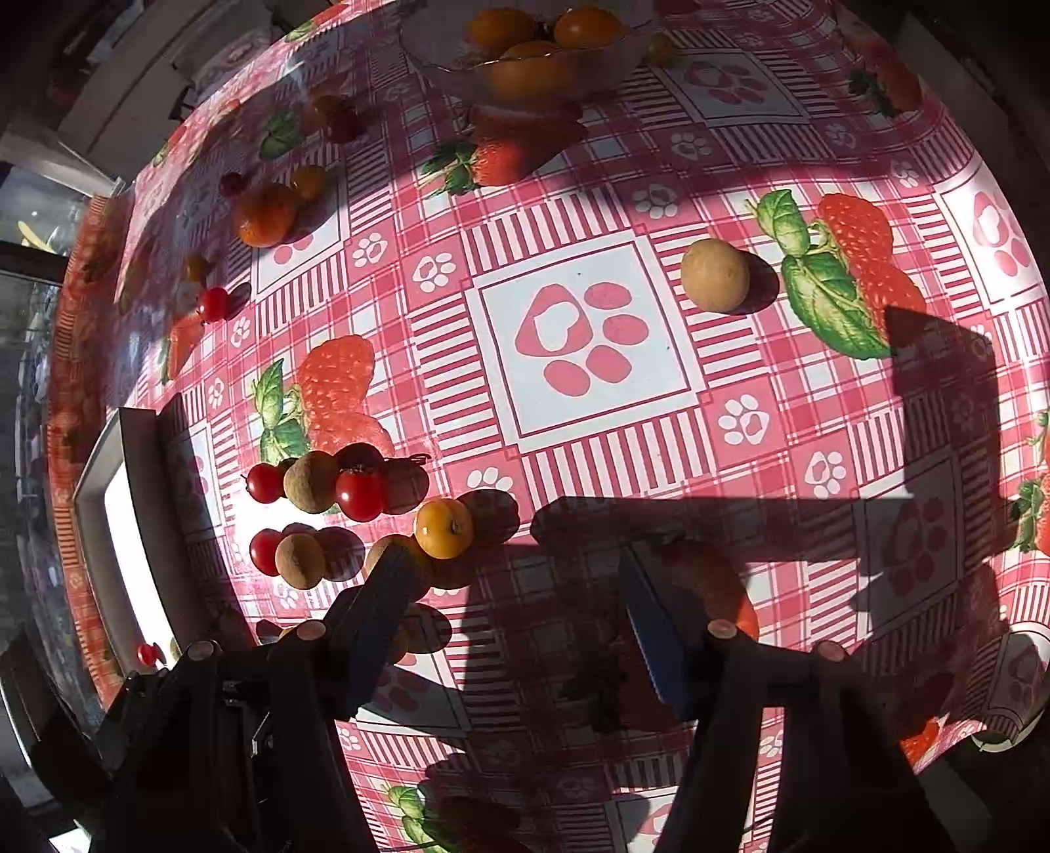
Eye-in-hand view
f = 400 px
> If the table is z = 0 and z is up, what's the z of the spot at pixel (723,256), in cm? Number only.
2.2
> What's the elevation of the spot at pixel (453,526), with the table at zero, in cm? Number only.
1.7
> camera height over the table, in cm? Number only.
14.3
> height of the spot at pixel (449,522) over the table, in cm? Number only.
1.7
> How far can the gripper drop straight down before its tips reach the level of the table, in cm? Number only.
1.7
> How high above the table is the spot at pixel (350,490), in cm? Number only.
1.8
